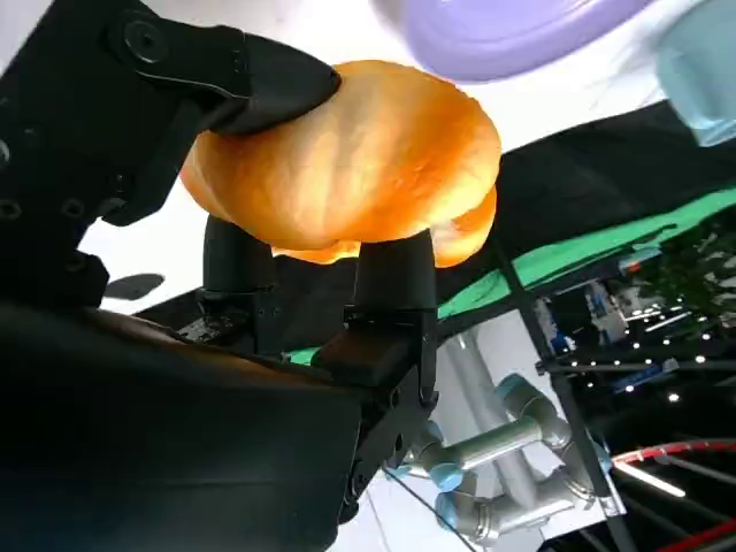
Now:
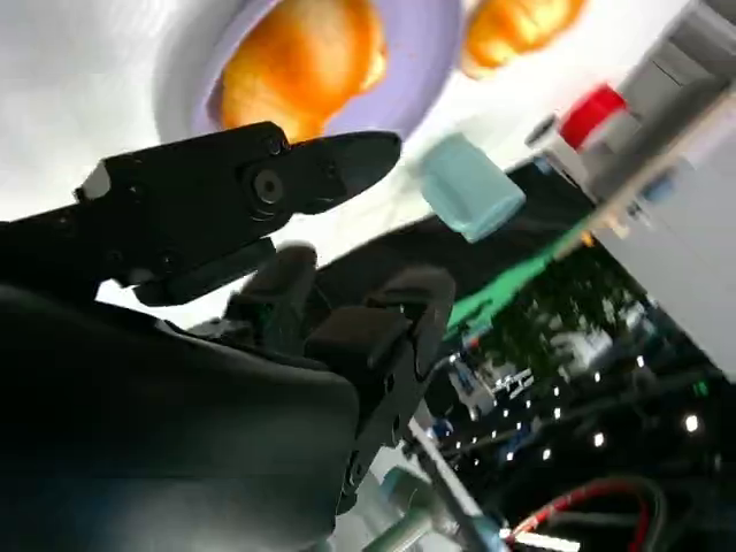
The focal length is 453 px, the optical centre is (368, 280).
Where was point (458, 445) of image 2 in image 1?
[574, 364]
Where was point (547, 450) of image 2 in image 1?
[676, 393]
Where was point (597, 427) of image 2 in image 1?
out of view
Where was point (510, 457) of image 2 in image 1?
[629, 389]
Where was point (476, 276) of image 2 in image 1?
[668, 192]
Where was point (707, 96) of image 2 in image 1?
out of view
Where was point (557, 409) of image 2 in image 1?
[700, 357]
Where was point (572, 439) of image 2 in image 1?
[710, 390]
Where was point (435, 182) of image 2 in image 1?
[680, 60]
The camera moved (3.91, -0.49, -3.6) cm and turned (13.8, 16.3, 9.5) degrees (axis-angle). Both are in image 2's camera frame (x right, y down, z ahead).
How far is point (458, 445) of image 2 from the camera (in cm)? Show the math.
In image 1: (574, 364)
Lens distortion: small
With the camera's turn undone = (574, 364) rotated by (-13.8, -16.3, -9.5) degrees = (460, 446)
Shift in x = 460 - 458 = 2 px, too small to triangulate
Depth by eye: about 497.9 cm
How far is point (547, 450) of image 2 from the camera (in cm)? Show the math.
In image 1: (676, 393)
Lens distortion: small
With the camera's turn undone = (676, 393) rotated by (-13.8, -16.3, -9.5) degrees = (550, 452)
Shift in x = 550 - 547 = 3 px, too small to triangulate
Depth by eye: about 442.4 cm
